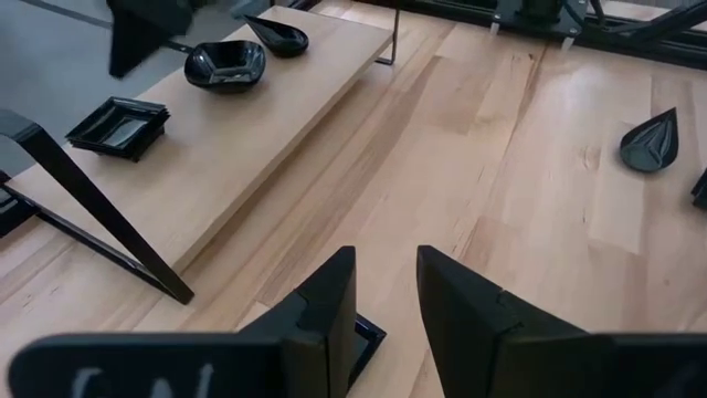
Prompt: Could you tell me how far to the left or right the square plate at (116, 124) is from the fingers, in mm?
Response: Maybe 239 mm left.

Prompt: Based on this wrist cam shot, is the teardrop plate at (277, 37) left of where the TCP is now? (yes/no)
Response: yes

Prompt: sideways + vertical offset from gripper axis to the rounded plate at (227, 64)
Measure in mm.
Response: Shift it 153 mm left and 64 mm up.

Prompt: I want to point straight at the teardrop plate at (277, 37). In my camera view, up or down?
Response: Go up to aim at the teardrop plate at (277, 37).

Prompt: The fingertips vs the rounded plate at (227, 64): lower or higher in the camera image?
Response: The fingertips are lower in the camera image.

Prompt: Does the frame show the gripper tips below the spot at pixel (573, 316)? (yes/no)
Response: No.

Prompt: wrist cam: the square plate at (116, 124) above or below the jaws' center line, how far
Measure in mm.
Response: Move 10 mm up.

